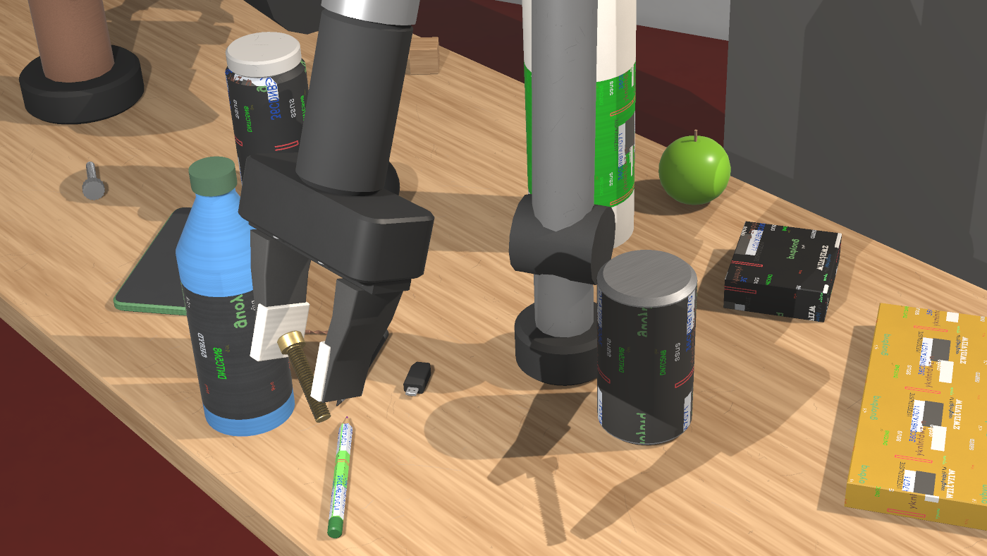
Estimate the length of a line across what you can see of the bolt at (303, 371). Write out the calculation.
True size ≈ 4.6 cm
Edges: (287, 333), (324, 421)
Size in pixels = √((324 − 287)² + (421 − 333)²) = 95 px
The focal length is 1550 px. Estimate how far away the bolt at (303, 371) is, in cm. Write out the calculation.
Distance from the camera = focal length × true size / size in pixels = 1550 × 4.6 / 95 = 75.1 cm
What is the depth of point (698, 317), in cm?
119.0
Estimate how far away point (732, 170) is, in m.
2.909
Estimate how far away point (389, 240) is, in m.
0.675
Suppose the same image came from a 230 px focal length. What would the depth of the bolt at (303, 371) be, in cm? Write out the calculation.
Distance from the camera = focal length × true size / size in pixels = 230 × 4.6 / 95 = 11.1 cm
